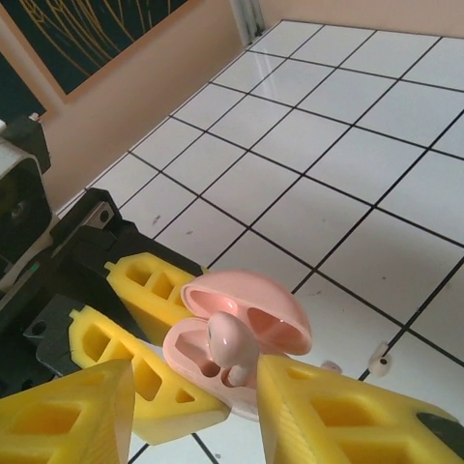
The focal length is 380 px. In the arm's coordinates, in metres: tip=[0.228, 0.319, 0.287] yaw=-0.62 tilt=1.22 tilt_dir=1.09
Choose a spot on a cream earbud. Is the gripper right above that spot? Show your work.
Cream earbud: pixel (234, 345)
Where the gripper would land: (226, 410)
Offset right in the image ~ 0.008 m
Offset up in the image ~ 0.012 m
Image right, in the arm's axes = (cos(yaw), sin(yaw)) = (cos(-0.62), sin(-0.62)) = (0.814, -0.581)
Image up, in the arm's axes = (-sin(yaw), cos(yaw)) = (0.581, 0.814)
Move = offset right * image right + offset up * image up = 0.008 * (0.814, -0.581) + 0.012 * (0.581, 0.814) = (0.013, 0.005) m
Goal = tip + move = (0.228, 0.319) + (0.013, 0.005) = (0.241, 0.324) m
Length of the move = sqrt(0.013**2 + 0.005**2) = 0.014 m
Lined up (within 0.02 m)? 0.014 < 0.02, so yes
